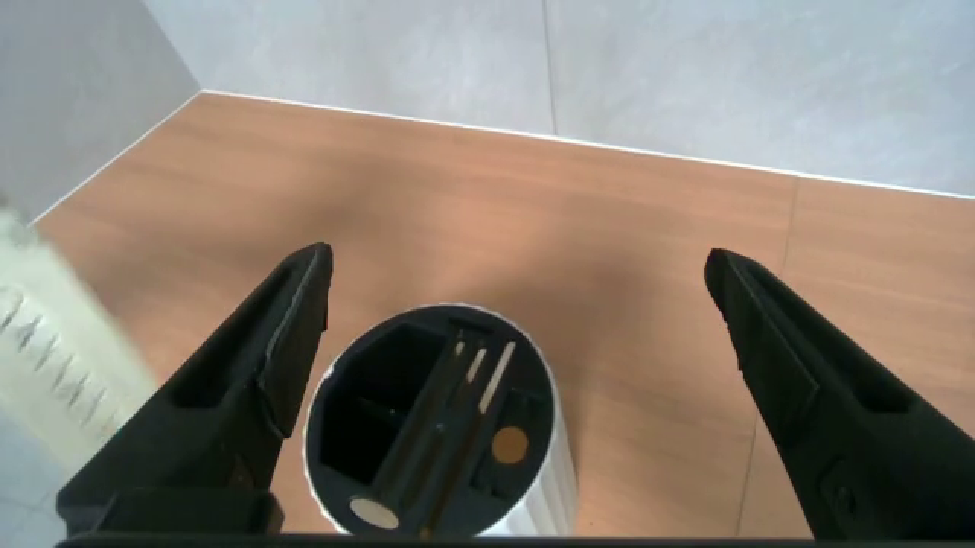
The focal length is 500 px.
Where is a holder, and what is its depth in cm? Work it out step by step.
Position in the image: (434, 442)
Opposite edges: (308, 421), (555, 421)
Apparent span = 555 - 308 = 247 px
Physical span ~ 14.2 cm
Depth = focal length * physical span / apparent span = 500 * 14.2 / 247 = 28.7 cm
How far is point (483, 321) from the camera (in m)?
0.318
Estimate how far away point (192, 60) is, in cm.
96.1
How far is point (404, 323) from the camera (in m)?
0.326
